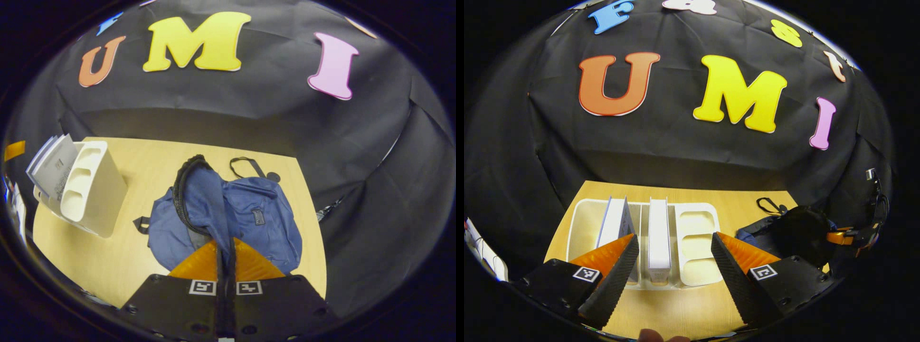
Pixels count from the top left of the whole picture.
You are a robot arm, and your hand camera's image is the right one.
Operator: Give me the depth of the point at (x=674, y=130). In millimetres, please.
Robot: 494
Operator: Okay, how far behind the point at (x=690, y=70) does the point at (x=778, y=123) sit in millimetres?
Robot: 111
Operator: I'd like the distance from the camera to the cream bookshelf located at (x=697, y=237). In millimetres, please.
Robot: 295
